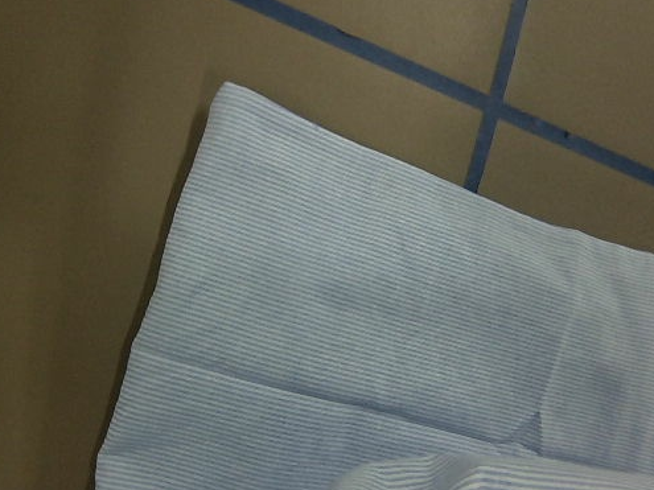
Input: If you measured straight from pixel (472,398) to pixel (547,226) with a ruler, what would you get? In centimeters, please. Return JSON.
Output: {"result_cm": 10.9}
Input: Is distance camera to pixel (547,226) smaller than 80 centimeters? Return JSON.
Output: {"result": true}
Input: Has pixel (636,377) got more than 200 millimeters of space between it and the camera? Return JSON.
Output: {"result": true}
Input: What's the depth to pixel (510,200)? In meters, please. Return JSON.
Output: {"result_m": 0.358}
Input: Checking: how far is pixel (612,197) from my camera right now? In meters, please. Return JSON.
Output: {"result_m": 0.382}
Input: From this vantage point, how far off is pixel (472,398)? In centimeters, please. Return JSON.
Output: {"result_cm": 33.5}
